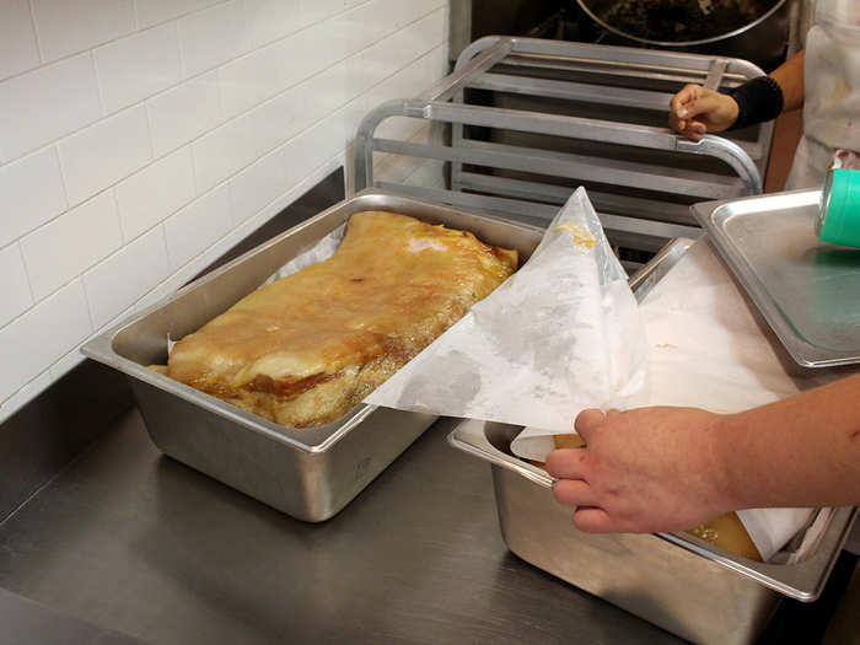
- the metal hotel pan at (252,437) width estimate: 0.27 m.
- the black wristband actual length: 0.09 m.
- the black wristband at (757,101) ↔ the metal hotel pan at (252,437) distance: 0.94 m.
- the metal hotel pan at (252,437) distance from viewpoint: 1.25 m.
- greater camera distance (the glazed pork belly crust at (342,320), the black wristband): The black wristband.
